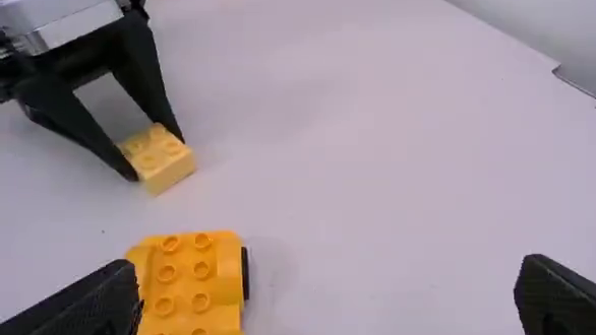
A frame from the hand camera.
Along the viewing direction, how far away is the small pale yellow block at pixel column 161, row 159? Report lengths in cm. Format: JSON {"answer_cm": 24.5}
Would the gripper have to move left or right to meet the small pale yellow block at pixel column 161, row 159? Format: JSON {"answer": "left"}
